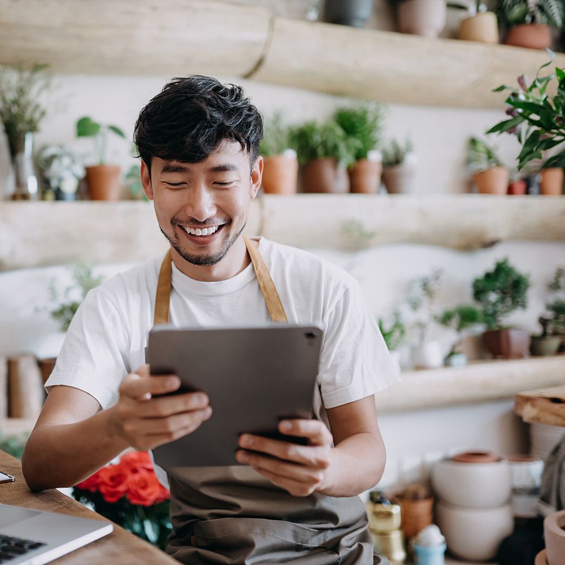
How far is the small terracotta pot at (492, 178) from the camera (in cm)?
370.1
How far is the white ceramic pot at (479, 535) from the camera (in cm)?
342.2
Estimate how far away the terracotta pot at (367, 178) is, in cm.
337.7
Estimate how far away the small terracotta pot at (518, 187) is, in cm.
380.9
